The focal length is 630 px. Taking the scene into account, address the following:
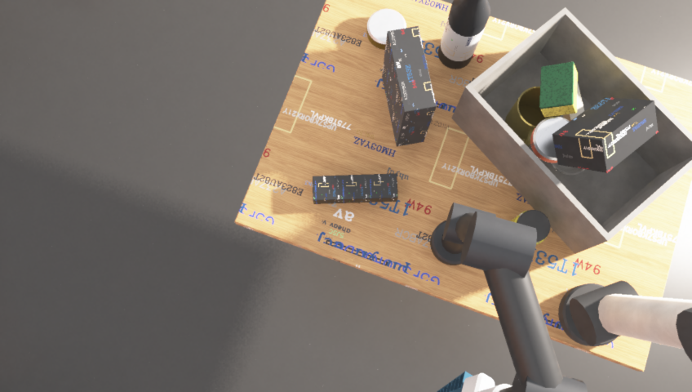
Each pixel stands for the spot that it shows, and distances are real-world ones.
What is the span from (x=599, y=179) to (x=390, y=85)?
0.482m

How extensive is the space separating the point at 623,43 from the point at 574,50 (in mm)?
1080

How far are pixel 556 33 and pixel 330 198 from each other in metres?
0.572

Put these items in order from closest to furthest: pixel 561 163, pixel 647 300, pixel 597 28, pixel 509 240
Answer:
pixel 509 240 < pixel 647 300 < pixel 561 163 < pixel 597 28

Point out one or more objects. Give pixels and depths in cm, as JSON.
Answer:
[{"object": "can", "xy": [383, 24], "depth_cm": 136.6}, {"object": "sponge", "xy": [558, 89], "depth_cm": 118.4}]

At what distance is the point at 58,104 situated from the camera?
2.164m

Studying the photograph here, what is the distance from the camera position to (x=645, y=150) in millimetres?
1301

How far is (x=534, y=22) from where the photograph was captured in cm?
221.8

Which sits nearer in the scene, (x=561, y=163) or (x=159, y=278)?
(x=561, y=163)

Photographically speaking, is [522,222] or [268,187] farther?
[268,187]

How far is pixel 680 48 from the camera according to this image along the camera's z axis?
7.188 ft

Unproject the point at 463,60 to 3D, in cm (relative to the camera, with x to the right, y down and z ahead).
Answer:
(25.1, -28.8, 134.2)

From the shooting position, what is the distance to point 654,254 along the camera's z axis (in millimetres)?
1284

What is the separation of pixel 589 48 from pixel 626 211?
325 mm

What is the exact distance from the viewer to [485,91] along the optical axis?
1.312 m

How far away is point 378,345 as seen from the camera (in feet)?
6.472

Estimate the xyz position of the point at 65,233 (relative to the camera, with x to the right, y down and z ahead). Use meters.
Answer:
(-0.918, 0.124, 2.062)

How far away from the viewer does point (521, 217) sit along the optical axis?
3.945ft
